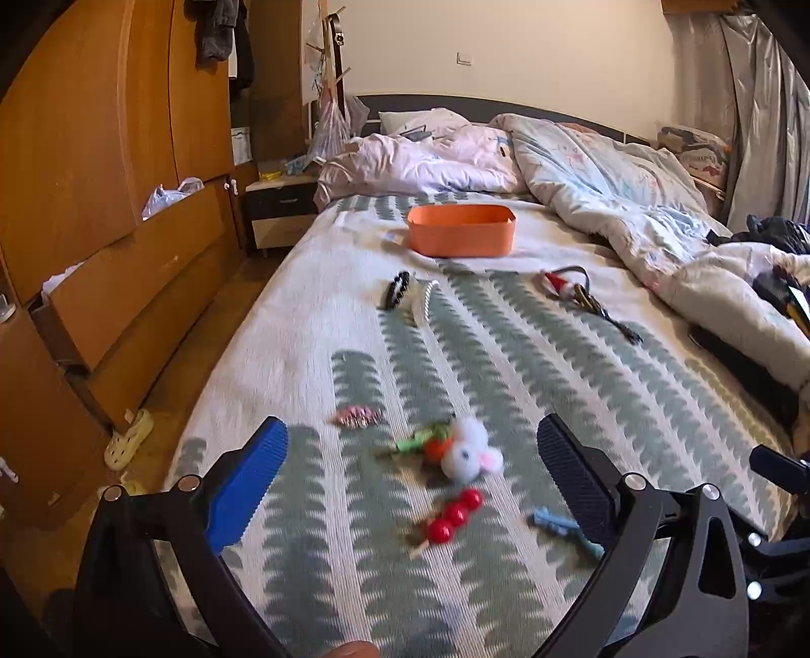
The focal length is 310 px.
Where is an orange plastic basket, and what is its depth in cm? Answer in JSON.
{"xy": [454, 229], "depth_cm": 51.0}
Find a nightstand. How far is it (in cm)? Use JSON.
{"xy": [279, 206], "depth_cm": 142.8}
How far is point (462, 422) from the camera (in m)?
0.236
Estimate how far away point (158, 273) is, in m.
0.689
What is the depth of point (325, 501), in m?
0.200
